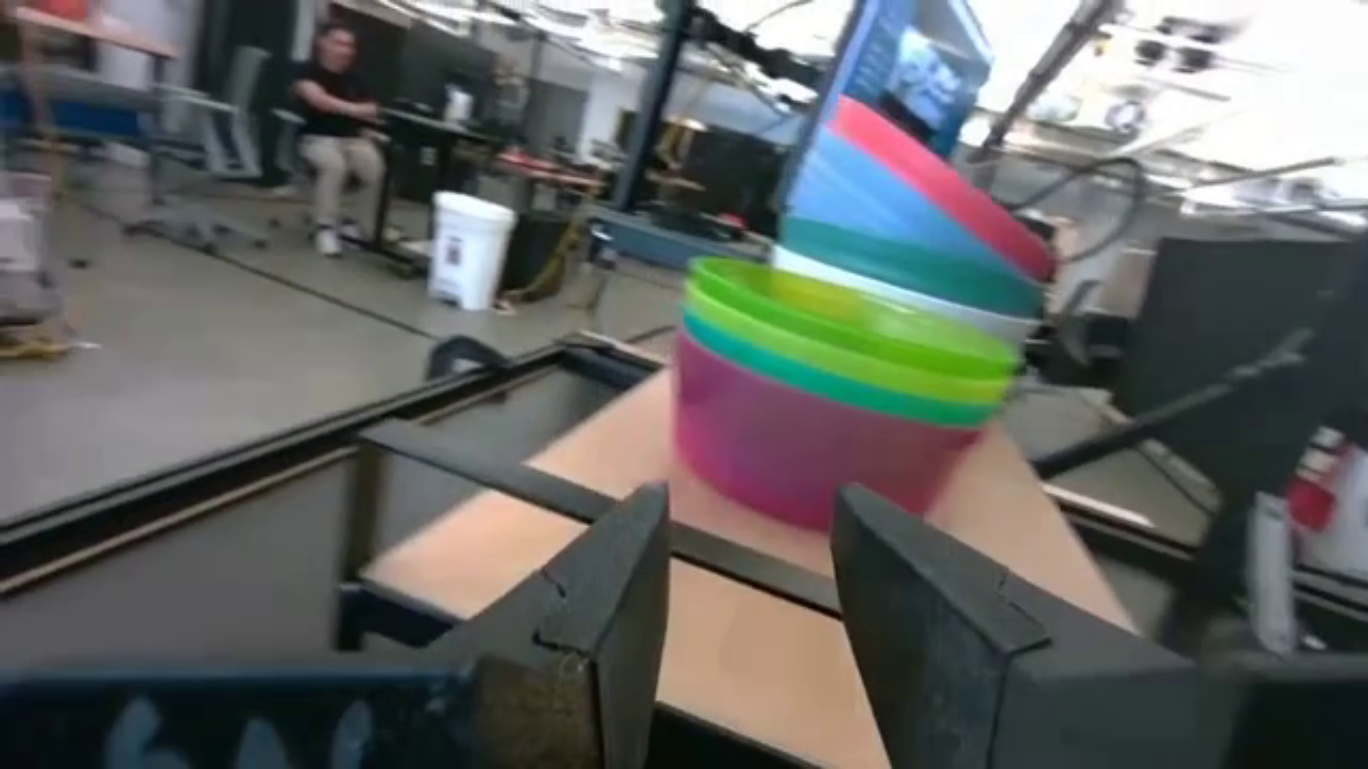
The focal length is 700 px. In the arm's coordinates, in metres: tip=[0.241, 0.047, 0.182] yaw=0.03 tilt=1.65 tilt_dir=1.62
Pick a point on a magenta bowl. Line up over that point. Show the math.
Magenta bowl: pixel (781, 447)
Where the gripper would land: below the picture
Gap right in the picture ~ 0.025 m
Gap up in the picture ~ 0.103 m
Picture right, in the arm's axes = (cos(yaw), sin(yaw)) = (cos(0.03), sin(0.03)) = (1.000, 0.030)
Picture up, in the arm's axes = (-sin(yaw), cos(yaw)) = (-0.030, 1.000)
Move = gap right * picture right + gap up * picture up = 0.025 * (1.000, 0.030) + 0.103 * (-0.030, 1.000) = (0.022, 0.104) m
Target = tip + move = (0.241, 0.047) + (0.022, 0.104) = (0.263, 0.151) m
Length of the move = sqrt(0.022**2 + 0.104**2) = 0.106 m
Lined up before the move (within 0.02 m)? 0.106 >= 0.02, so no
